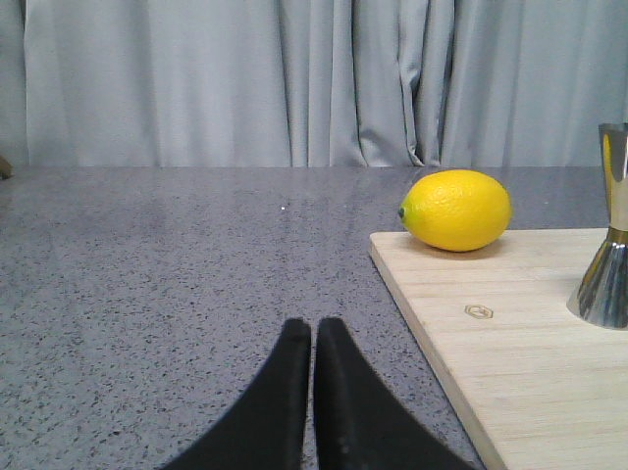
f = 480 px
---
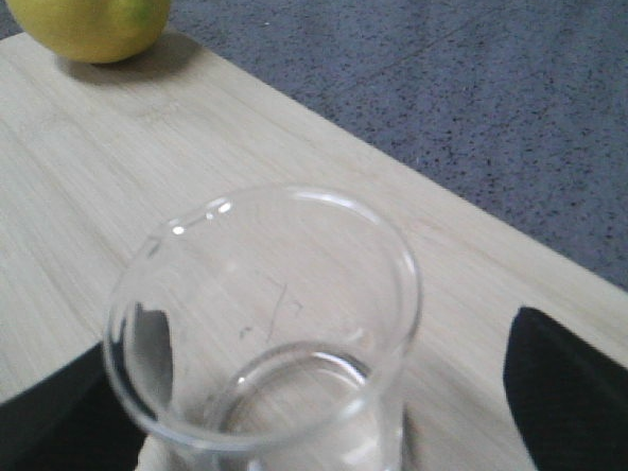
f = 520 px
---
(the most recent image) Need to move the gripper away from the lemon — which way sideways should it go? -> right
